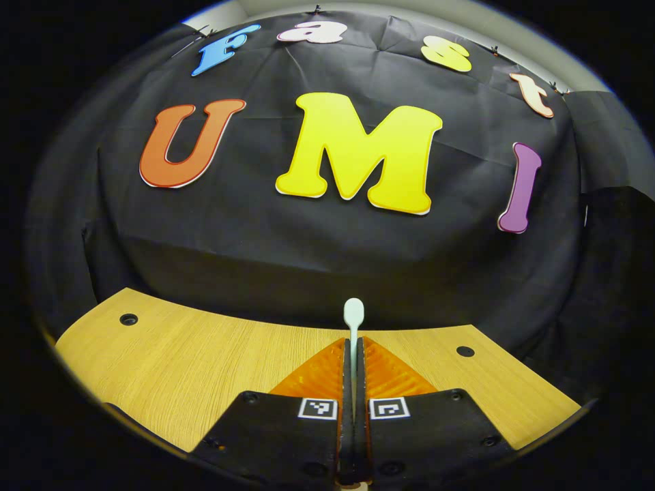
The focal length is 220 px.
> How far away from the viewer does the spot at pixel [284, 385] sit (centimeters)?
It's 8.2 centimeters away.
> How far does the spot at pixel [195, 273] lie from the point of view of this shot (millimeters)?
431 millimeters.
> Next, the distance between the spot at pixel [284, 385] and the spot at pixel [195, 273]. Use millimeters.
Approximately 449 millimeters.
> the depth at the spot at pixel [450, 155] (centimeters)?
41.8 centimeters or so.
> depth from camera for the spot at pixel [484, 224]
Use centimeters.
44.4 centimeters, roughly.
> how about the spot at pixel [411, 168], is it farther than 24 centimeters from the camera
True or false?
True
